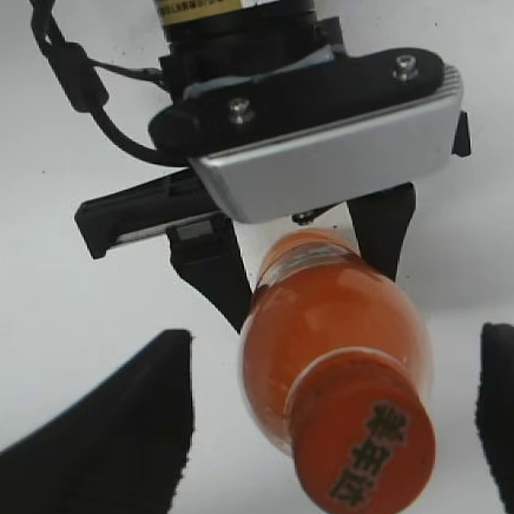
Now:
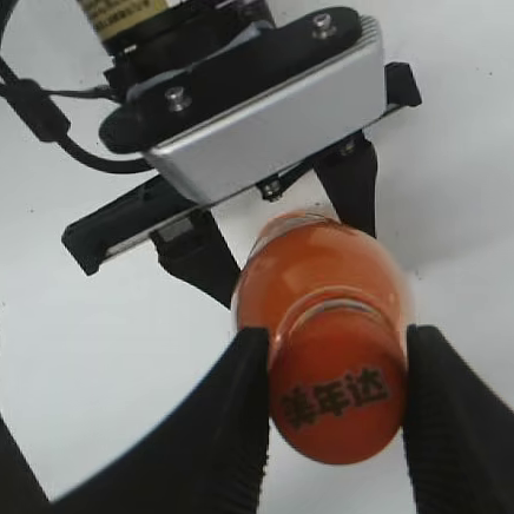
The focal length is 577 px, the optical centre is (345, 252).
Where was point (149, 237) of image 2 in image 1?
[164, 232]
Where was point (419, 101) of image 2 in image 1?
[468, 152]
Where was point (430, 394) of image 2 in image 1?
on the gripper
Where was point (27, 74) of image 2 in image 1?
[73, 39]
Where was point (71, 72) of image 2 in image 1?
[116, 42]
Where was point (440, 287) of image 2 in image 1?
[441, 338]
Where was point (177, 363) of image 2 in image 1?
hidden
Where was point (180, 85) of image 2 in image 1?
[246, 97]
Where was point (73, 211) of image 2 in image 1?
[86, 183]
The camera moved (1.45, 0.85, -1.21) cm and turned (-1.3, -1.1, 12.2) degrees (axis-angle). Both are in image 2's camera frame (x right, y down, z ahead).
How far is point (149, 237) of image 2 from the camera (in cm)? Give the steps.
Same point in image 1: (164, 232)
Lens distortion: small
Corrected for the turn = (164, 232) rotated by (1.3, 1.1, -12.2) degrees = (174, 256)
Parallax in x = 174 − 149 = 25 px
Pixels from centre = 174 − 345 = -171 px
Depth = (focal length × move right − pixels from centre × move ahead) / parallax = (577 × 1.45 − (-171) × (-1.21)) / 25 = (836.65 − 206.91) / 25 = 629.74 / 25 = 25.2 cm
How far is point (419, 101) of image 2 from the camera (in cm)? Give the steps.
Same point in image 1: (468, 152)
Lens distortion: small
Corrected for the turn = (468, 152) rotated by (1.3, 1.1, -12.2) degrees = (455, 113)
Parallax in x = 455 − 419 = 36 px
Pixels from centre = 455 − 345 = 110 px
Depth = (focal length × move right − pixels from centre × move ahead) / parallax = (577 × 1.45 − 110 × (-1.21)) / 36 = (836.65 − (-133.1)) / 36 = 969.75 / 36 = 26.9 cm
